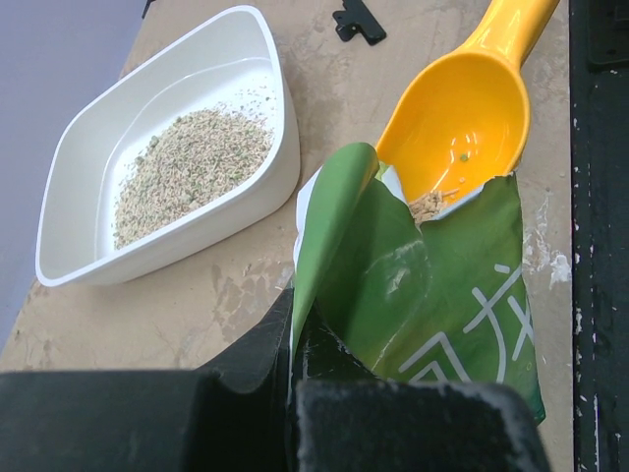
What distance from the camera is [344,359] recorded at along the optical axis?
85 millimetres

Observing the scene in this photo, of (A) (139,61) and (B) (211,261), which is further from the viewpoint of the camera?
(A) (139,61)

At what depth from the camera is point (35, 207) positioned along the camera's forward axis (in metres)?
0.616

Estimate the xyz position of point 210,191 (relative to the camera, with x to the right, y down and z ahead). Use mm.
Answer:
(-129, -56, 448)

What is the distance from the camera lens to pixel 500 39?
154 millimetres

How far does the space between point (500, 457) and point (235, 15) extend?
0.515 meters

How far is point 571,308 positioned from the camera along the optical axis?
0.261 meters

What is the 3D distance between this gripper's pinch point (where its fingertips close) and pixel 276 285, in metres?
0.233

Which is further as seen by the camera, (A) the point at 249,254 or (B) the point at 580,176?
(A) the point at 249,254

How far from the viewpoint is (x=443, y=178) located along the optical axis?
0.608ft

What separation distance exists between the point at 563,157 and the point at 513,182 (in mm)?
183

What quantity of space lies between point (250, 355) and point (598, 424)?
0.824 ft

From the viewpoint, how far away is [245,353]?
0.088m

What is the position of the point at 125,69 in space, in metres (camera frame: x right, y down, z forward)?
(-0.363, -0.315, 0.704)

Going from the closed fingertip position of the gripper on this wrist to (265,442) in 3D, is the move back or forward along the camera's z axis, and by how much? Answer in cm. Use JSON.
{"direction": "back", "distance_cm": 9.3}

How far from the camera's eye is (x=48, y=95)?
2.061 feet

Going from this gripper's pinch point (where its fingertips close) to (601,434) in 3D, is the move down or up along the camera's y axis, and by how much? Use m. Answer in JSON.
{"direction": "down", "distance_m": 0.093}

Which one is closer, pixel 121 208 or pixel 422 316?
pixel 422 316

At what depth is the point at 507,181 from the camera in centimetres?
15.8

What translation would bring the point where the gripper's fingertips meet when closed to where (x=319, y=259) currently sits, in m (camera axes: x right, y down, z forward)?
(0.008, -0.019, -0.039)

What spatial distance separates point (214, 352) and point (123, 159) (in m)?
0.356

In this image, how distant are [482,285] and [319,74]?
0.383 meters

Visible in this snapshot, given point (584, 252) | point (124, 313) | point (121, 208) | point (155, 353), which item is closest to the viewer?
point (584, 252)

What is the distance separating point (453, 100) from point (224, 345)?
308 millimetres

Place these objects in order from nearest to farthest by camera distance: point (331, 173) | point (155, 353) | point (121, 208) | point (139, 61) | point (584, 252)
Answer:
point (331, 173)
point (584, 252)
point (155, 353)
point (121, 208)
point (139, 61)

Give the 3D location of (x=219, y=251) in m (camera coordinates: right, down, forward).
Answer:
(-0.113, 0.014, 0.427)

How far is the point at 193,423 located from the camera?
33 mm
